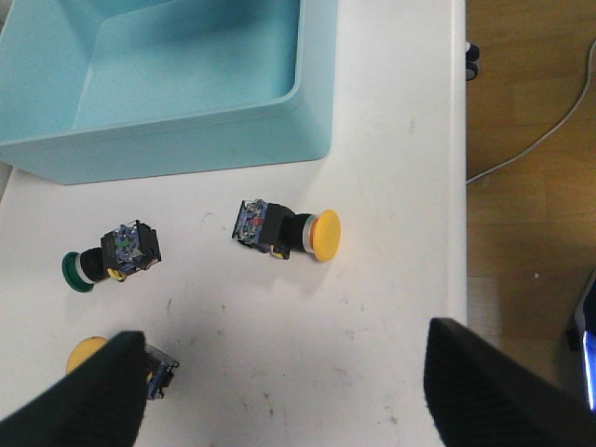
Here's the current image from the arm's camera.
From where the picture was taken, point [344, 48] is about 391 mm away.
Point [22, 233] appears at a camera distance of 469 mm.
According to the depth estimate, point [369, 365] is 308 mm from the camera.
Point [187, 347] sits 361 mm from the camera.
